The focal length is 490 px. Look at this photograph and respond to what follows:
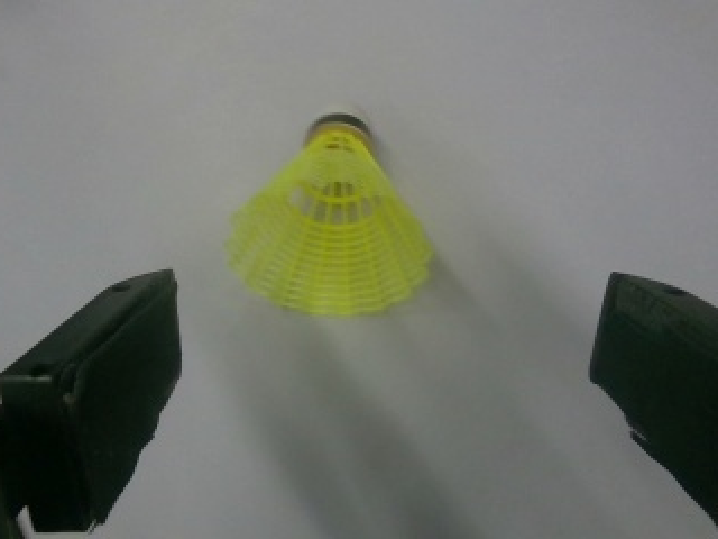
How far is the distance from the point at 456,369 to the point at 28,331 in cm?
16.0

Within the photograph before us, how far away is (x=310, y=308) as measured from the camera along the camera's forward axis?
0.592ft

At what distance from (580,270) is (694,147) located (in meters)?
0.081

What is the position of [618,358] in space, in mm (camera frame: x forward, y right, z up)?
(85, 44, -15)

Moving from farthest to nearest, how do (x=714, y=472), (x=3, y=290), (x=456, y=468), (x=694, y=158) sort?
(x=694, y=158), (x=3, y=290), (x=456, y=468), (x=714, y=472)

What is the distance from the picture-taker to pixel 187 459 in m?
0.162

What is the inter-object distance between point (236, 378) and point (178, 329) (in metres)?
0.089

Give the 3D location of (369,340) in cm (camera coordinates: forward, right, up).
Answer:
(17.9, 0.3, -2.6)

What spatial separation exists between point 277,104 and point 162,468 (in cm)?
15.6

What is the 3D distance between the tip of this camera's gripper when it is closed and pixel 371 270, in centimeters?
7.0

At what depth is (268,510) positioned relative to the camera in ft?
0.515

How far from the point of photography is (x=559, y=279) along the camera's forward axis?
189 mm

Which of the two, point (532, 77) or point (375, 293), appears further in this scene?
point (532, 77)

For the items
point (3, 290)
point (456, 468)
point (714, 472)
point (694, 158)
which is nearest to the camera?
point (714, 472)

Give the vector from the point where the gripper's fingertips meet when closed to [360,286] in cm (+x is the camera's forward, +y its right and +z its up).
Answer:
(6.9, -0.3, 0.0)

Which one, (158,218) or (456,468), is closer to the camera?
(456,468)

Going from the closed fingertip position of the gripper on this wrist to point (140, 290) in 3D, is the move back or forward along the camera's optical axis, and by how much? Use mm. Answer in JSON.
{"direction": "back", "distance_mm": 33}

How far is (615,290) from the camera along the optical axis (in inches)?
3.35

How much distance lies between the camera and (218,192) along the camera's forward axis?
0.201 m

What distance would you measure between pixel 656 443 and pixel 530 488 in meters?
0.094

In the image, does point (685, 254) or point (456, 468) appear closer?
point (456, 468)

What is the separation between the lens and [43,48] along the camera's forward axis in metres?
0.231

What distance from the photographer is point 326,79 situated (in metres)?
0.224

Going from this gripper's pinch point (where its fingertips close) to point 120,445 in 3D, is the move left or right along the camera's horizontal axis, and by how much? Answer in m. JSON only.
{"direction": "left", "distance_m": 0.038}

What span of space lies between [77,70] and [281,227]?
0.139 meters

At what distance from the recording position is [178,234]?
19.4 centimetres

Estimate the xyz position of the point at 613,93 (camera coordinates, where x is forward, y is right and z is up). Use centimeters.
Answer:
(22.3, 11.4, 7.9)
